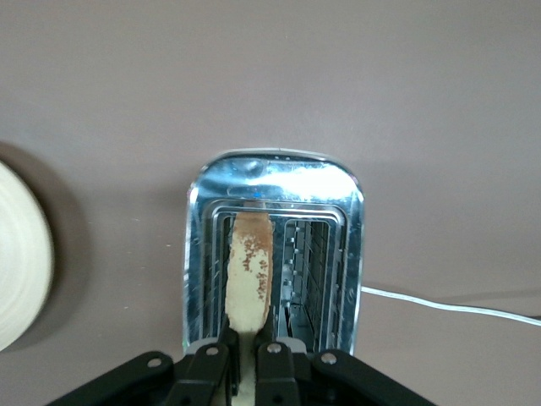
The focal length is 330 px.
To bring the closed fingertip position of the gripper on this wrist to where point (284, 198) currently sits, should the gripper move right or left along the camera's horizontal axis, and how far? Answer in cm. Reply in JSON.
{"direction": "right", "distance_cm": 2.0}

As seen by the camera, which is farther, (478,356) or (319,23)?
(478,356)

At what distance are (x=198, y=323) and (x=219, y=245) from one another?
7.0 centimetres

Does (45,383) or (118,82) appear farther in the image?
(45,383)

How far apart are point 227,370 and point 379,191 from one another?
380 mm

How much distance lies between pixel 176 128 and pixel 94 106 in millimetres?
111

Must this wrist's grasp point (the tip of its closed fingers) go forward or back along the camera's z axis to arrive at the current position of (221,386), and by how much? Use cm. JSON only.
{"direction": "back", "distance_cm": 6.1}

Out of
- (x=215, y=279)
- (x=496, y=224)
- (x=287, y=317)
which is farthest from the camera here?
(x=496, y=224)

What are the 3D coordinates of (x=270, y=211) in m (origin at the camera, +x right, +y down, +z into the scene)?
(-0.001, 0.006, 0.267)

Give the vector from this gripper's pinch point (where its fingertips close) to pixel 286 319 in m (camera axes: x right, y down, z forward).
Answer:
(0.028, 0.075, 0.220)

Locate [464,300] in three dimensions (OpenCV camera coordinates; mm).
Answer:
(278, 139, 470)

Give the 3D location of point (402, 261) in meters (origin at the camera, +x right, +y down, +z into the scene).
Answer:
(0.184, 0.081, 0.461)

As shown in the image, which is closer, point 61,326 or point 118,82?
point 118,82

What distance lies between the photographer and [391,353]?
0.476 m

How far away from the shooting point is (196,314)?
278 mm

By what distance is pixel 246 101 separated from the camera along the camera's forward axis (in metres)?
0.432

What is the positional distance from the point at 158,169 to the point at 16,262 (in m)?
0.219

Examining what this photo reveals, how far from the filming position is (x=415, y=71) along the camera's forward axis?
0.433 metres

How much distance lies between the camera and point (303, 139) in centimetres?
43.9

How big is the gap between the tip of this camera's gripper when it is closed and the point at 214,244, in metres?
0.118

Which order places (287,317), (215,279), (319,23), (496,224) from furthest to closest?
(496,224)
(319,23)
(287,317)
(215,279)

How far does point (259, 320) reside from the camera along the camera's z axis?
13.1 centimetres

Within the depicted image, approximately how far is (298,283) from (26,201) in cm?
35.1

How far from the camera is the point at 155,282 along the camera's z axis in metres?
0.456

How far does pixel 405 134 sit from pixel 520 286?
0.280 metres

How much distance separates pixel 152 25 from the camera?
0.418 metres

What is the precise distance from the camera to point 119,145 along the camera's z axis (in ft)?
1.424
